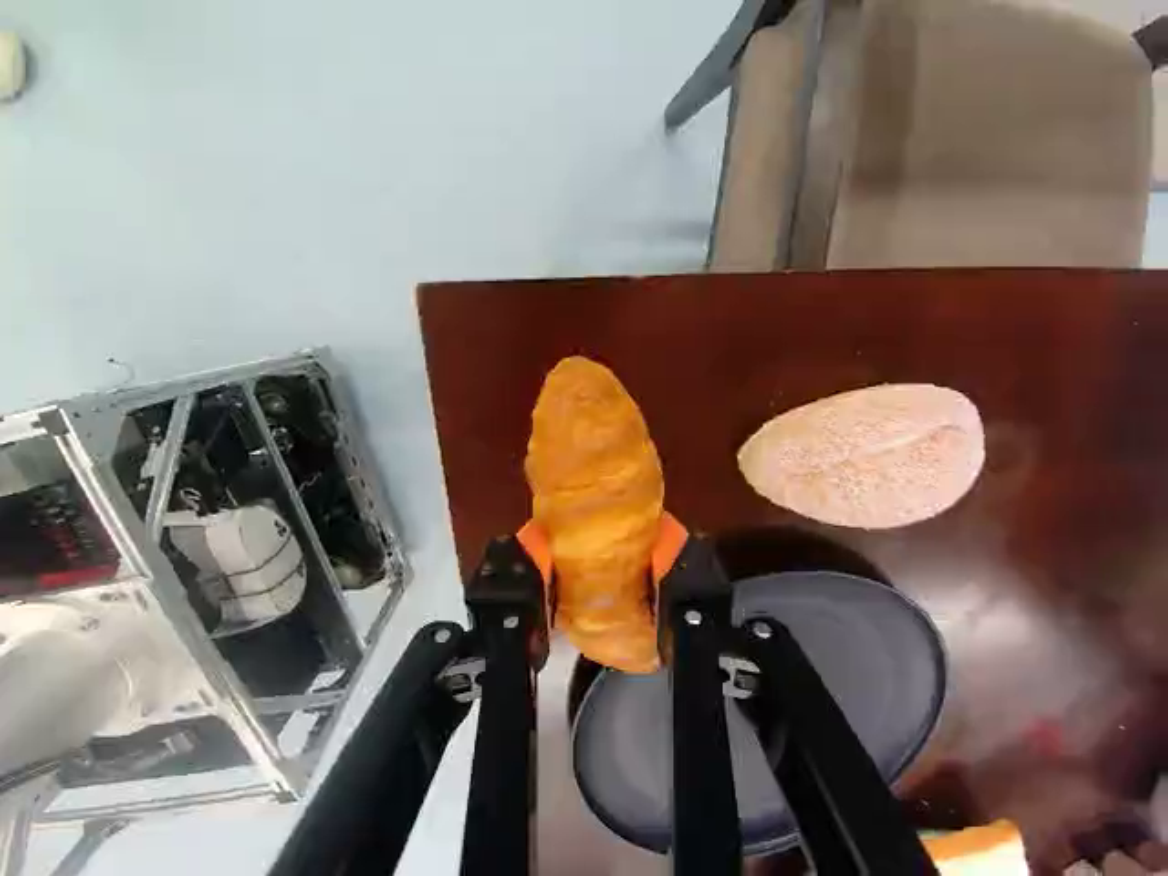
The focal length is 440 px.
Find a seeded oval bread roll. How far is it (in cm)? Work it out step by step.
Location: (878, 457)
Edge pixels: (851, 392), (874, 527)
Size in pixels = √((874 - 851)² + (527 - 392)²) = 137 px
Actual size ≈ 6.1 cm
Distance from the camera = focal length × actual size / size in pixels = 440 × 6.1 / 137 = 19.6 cm
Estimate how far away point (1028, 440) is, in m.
0.252
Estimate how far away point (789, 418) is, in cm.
20.8
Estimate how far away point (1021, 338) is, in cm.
23.1
